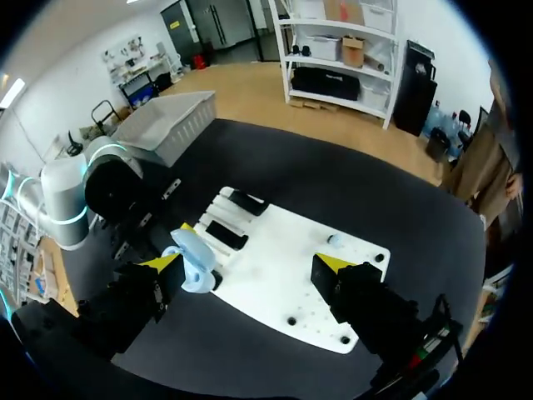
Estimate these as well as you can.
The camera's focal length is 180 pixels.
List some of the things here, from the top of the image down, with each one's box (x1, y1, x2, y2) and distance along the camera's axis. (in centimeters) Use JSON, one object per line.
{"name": "black case", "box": [291, 67, 360, 101], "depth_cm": 148.2}
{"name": "white storage bin", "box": [360, 78, 390, 111], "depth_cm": 122.5}
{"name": "gray plastic crate", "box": [112, 91, 217, 167], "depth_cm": 52.2}
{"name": "white board", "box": [194, 188, 391, 353], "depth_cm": 21.2}

